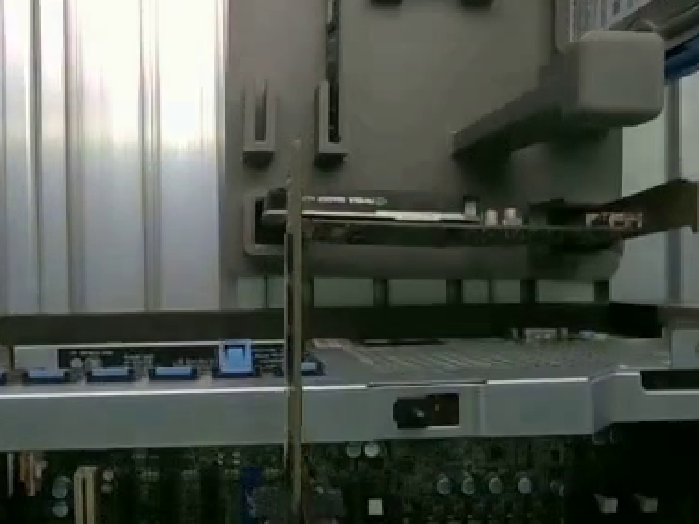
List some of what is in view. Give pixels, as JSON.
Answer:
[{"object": "ram", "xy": [294, 336]}]

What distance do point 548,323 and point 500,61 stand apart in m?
0.14

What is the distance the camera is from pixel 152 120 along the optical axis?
368 millimetres

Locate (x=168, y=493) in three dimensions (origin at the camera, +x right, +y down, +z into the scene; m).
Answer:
(-0.090, 0.115, 0.349)

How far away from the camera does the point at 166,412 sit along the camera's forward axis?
0.20m

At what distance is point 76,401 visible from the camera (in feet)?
0.66

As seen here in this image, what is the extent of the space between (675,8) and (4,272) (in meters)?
0.32

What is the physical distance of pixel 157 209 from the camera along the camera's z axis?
0.37 metres

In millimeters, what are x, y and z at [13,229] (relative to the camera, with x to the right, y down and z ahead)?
(-172, -17, 355)

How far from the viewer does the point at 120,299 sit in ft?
1.19

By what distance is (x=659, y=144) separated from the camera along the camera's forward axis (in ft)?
1.36

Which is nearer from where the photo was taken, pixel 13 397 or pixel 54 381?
pixel 13 397

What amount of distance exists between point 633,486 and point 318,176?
8.86 inches

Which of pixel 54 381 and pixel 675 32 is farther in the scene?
pixel 675 32

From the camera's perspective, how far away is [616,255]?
403 mm

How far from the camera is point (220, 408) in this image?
8.14 inches

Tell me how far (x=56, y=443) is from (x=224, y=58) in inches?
9.32

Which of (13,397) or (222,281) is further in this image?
(222,281)
